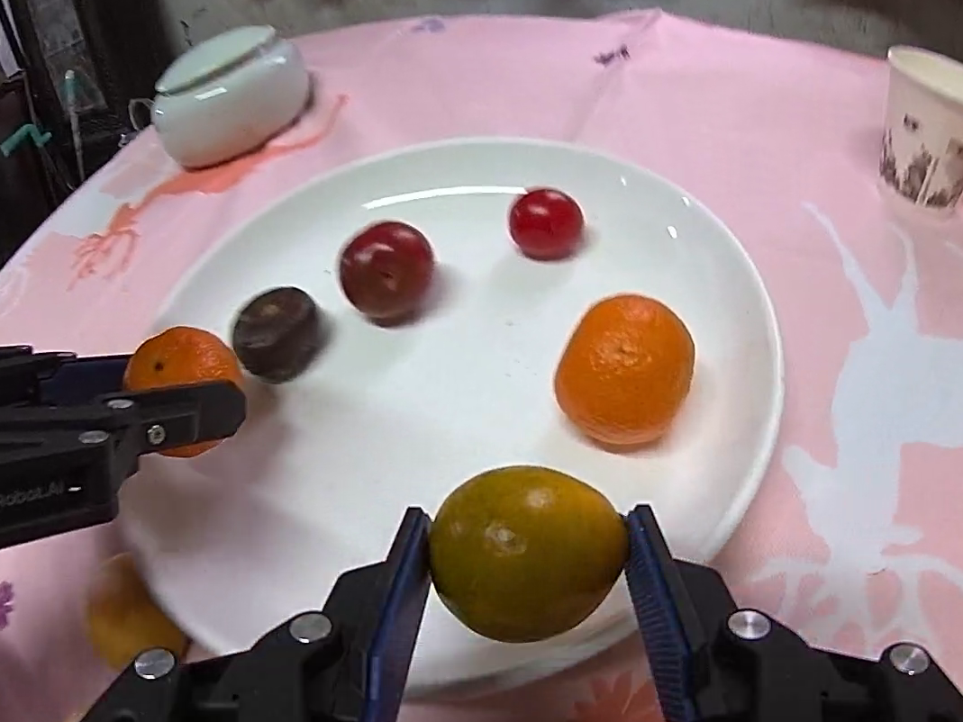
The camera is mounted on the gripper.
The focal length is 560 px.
The green-yellow citrus seen at 528,552 has a depth from the camera of 0.102 meters.
The real width of the green-yellow citrus seen at 528,552 is roughly 0.039 meters.
